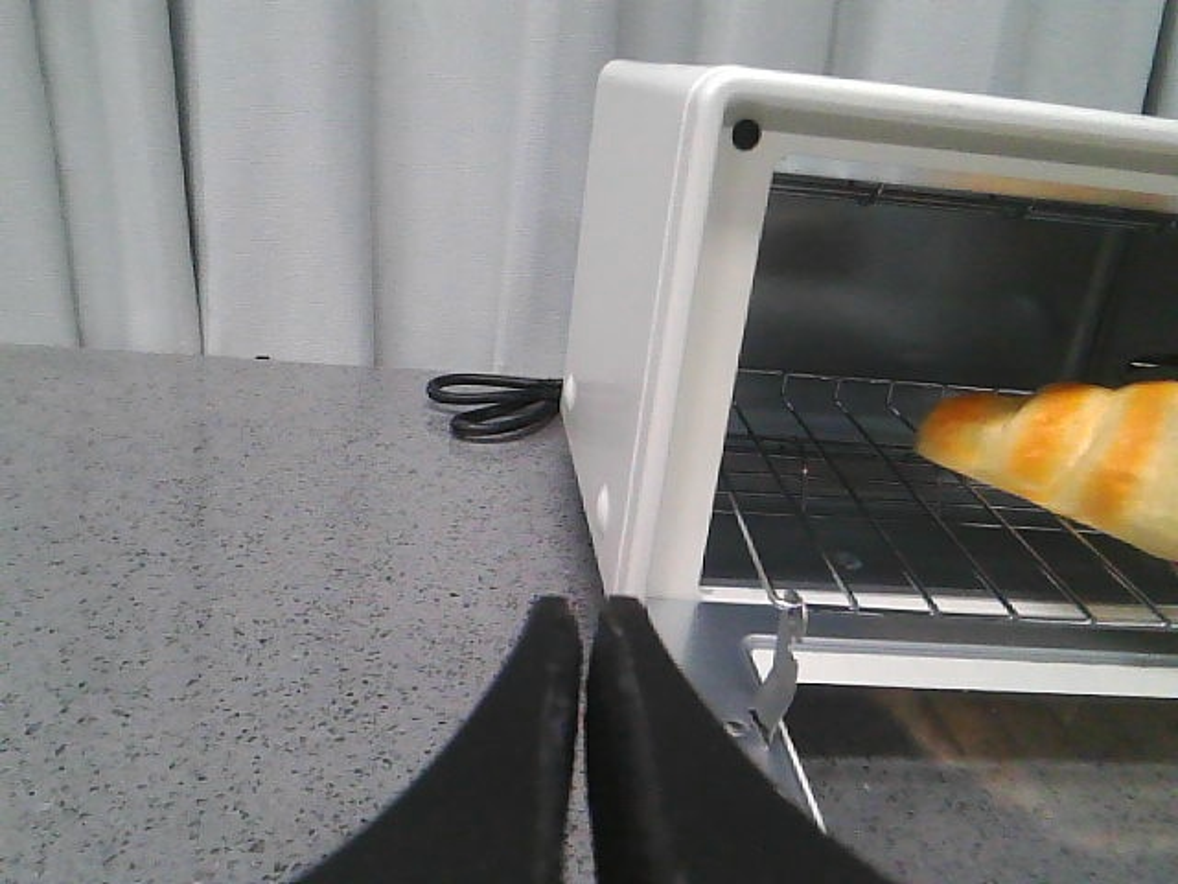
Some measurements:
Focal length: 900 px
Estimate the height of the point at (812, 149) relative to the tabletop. Measured up from the tabletop, the point at (812, 149) is at 7.3 inches.
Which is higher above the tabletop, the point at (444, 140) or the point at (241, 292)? The one that's higher is the point at (444, 140).
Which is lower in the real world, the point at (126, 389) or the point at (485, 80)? Of the point at (126, 389) and the point at (485, 80), the point at (126, 389) is lower.
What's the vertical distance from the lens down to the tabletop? The lens's height over the tabletop is 8.0 inches.
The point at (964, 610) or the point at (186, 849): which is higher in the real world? The one that's higher is the point at (964, 610).
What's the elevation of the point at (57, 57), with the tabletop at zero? Measured up from the tabletop, the point at (57, 57) is at 6.8 inches.
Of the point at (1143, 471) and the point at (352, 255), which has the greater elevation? The one that's higher is the point at (1143, 471).
